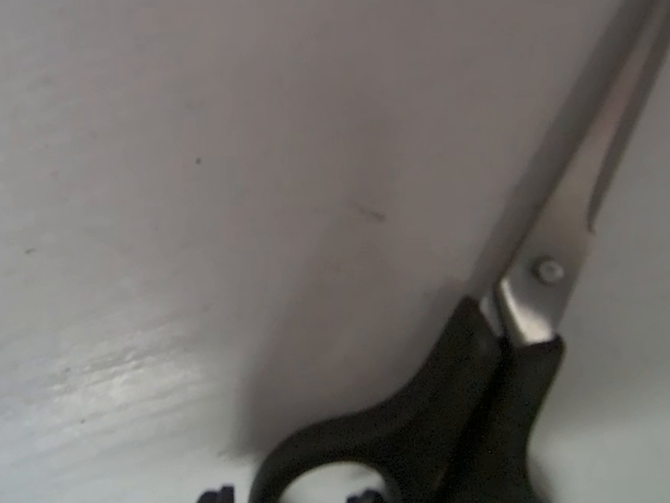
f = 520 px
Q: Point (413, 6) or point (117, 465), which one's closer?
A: Point (413, 6), it seems.
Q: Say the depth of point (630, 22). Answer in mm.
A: I'd estimate 83 mm.
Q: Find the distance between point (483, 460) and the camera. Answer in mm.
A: It's about 102 mm away.
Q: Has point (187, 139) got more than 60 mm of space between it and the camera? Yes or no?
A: Yes
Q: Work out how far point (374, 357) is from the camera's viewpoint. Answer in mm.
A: Roughly 101 mm.
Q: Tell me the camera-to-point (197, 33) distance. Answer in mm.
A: Roughly 78 mm.
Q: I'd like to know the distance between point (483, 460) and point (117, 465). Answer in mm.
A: Straight line: 73 mm.
